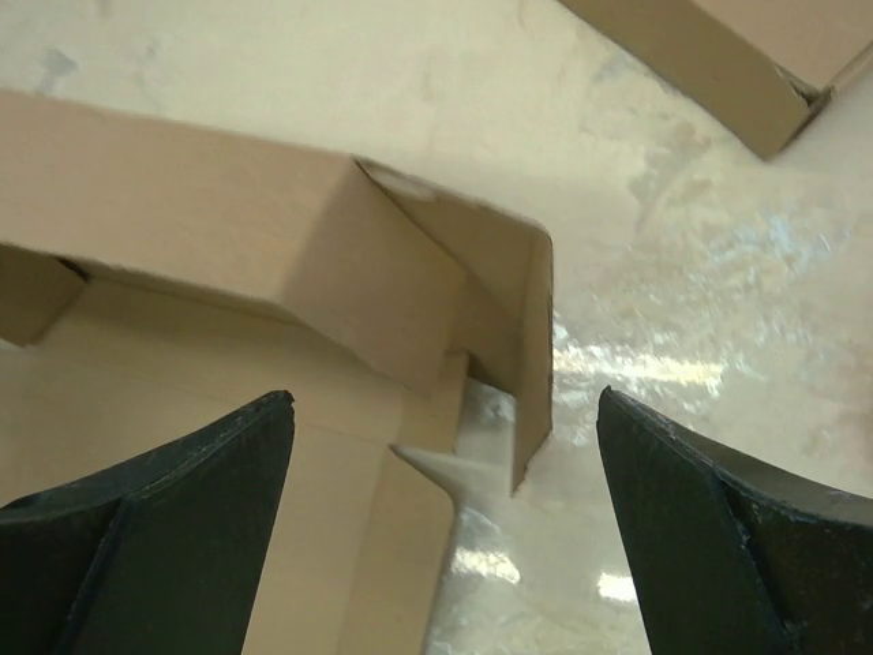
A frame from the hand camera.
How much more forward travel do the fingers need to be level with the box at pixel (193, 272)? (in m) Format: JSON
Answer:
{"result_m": 0.029}
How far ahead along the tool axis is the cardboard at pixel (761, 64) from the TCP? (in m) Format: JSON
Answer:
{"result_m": 0.198}
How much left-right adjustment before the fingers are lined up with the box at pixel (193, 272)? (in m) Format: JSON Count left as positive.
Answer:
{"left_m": 0.071}
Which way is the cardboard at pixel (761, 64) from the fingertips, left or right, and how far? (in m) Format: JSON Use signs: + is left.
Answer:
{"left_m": -0.162}
